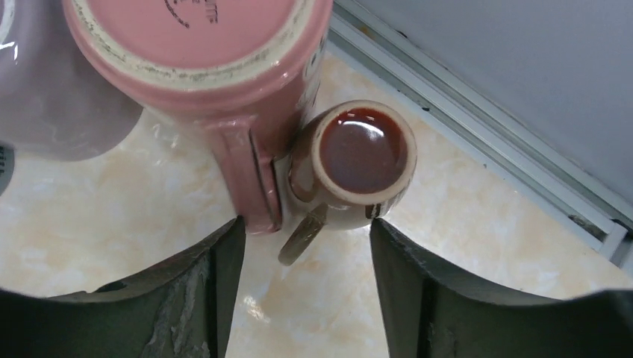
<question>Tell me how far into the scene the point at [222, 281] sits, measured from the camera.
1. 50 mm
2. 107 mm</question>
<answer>2</answer>
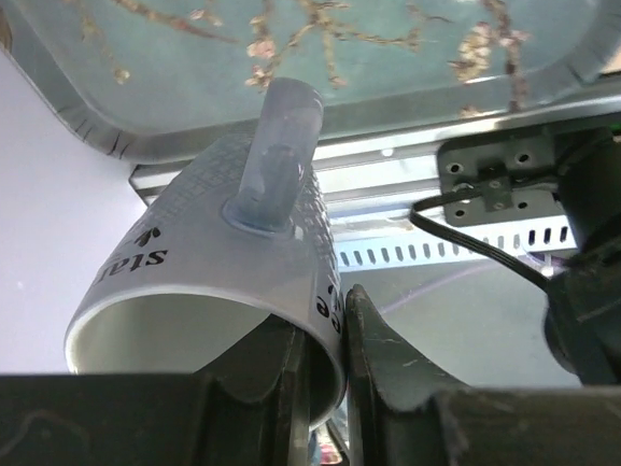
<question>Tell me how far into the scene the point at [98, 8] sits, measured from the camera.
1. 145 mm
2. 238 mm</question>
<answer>2</answer>
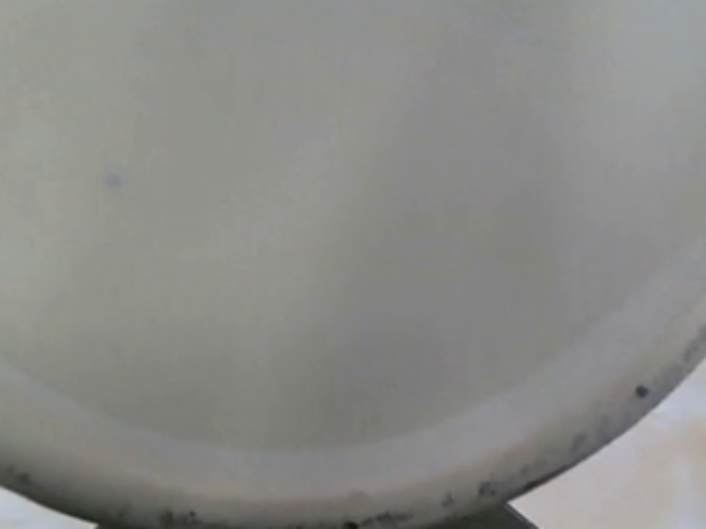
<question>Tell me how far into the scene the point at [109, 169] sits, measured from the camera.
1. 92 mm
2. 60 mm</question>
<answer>1</answer>
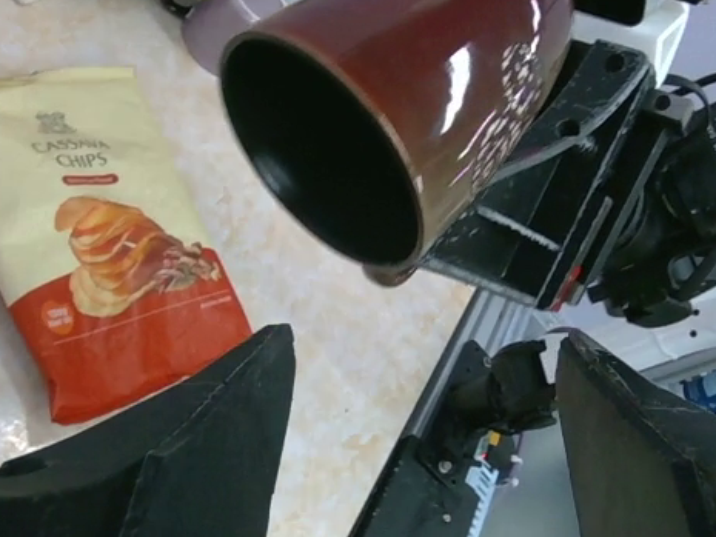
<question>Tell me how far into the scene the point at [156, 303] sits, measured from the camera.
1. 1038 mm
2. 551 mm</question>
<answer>2</answer>
